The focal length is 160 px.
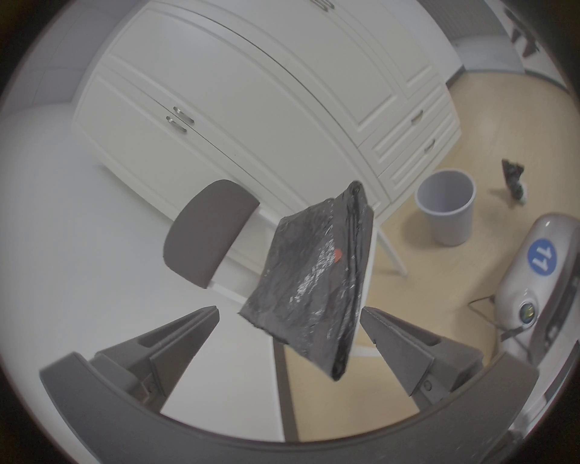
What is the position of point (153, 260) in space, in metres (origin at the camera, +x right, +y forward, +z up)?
(-0.628, 0.577, -0.127)

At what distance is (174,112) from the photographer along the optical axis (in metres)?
0.42

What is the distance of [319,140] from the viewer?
564 mm

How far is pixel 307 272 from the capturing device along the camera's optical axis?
33.5 centimetres

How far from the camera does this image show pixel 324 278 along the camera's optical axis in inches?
11.85

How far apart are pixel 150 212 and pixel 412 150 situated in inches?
52.60

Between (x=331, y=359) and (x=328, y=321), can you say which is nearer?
(x=331, y=359)

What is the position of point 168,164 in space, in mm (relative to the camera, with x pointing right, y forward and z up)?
(-501, 516, 283)

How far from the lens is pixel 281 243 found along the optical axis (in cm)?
53.7

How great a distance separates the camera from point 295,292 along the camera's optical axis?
321 mm

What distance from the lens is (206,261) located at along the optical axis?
460 millimetres

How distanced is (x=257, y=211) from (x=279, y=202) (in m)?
0.11

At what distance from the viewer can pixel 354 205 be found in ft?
1.10

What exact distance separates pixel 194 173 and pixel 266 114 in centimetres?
36.7

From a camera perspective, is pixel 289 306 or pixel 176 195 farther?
pixel 176 195

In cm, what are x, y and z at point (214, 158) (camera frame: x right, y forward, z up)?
(-29.3, 54.3, 29.2)

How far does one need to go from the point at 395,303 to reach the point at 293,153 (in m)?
0.74

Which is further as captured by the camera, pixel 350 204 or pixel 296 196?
pixel 296 196

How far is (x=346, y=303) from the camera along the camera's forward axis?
0.23 metres

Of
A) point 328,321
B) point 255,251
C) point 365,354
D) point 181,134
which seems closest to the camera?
point 328,321

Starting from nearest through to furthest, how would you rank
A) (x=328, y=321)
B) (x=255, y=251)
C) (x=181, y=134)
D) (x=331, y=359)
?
(x=331, y=359) → (x=328, y=321) → (x=181, y=134) → (x=255, y=251)

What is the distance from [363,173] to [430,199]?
318 millimetres

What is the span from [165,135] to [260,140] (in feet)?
1.30
